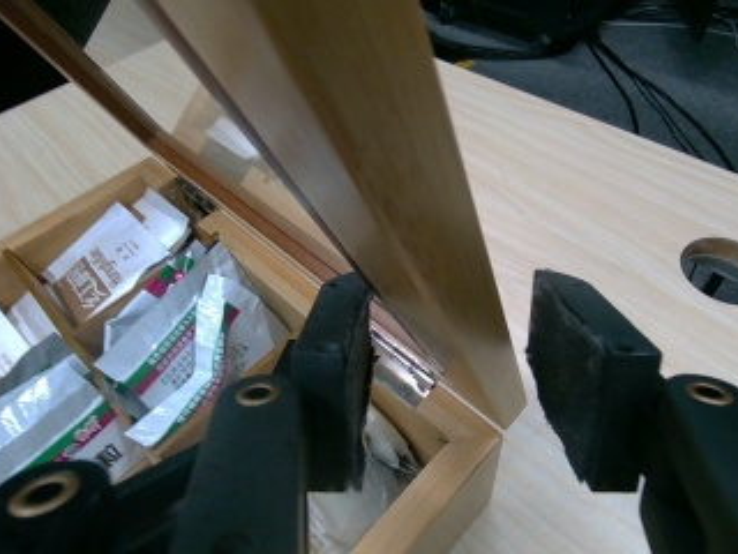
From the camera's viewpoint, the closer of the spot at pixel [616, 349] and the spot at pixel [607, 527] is the spot at pixel [616, 349].
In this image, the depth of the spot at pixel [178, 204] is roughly 25 centimeters.
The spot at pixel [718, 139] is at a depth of 125 centimeters.
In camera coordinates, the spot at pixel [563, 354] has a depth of 8 centimeters.
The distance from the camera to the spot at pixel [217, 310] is 19 centimeters.
